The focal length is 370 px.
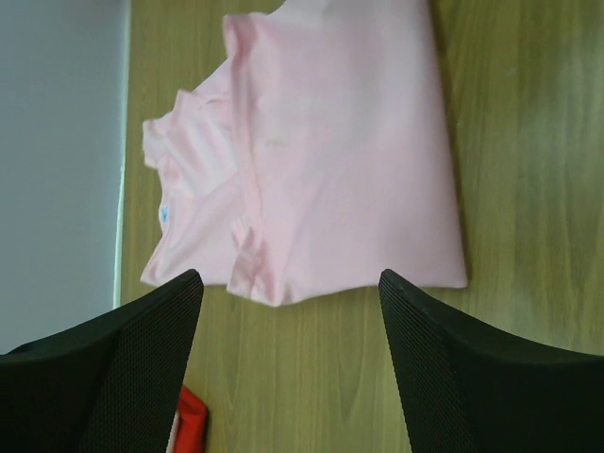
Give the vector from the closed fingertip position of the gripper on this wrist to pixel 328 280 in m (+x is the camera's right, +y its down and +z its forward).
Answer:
(0.024, 0.017, 0.114)

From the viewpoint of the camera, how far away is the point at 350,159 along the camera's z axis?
0.260 m

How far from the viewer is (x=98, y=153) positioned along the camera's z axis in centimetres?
58.9

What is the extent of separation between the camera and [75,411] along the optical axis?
0.068 meters

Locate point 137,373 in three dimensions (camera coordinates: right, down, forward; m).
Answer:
(-0.042, 0.036, 0.092)

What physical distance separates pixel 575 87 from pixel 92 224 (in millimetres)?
627

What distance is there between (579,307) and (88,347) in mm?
209

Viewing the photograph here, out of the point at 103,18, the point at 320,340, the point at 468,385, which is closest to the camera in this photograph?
the point at 468,385

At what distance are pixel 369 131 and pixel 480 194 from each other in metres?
0.084

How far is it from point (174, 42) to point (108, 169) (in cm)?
24.2

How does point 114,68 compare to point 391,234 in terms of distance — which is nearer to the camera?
point 391,234

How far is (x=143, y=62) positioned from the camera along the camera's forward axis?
0.541 metres

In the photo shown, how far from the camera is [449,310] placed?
98 millimetres

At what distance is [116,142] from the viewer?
60.5 cm

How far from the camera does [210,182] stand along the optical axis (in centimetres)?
39.8

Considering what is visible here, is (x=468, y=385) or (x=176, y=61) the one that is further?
(x=176, y=61)

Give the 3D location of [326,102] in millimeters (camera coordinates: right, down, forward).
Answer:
(16, -96, 274)

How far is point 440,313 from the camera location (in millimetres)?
96

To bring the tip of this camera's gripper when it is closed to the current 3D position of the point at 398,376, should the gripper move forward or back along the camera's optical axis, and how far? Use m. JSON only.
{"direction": "back", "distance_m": 0.028}

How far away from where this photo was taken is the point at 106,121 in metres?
0.593

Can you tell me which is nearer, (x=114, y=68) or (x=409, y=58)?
(x=409, y=58)

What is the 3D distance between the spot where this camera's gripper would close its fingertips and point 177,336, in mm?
48

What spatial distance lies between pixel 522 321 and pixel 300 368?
17.9 centimetres

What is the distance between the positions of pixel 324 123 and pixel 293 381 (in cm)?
21.6

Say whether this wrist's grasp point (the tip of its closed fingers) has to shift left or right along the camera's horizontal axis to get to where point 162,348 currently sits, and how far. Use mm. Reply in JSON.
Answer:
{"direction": "left", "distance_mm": 35}

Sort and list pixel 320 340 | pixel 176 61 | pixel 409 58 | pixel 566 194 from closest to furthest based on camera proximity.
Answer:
1. pixel 566 194
2. pixel 409 58
3. pixel 320 340
4. pixel 176 61

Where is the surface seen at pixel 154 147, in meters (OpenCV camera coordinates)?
(-0.195, -0.108, 0.477)
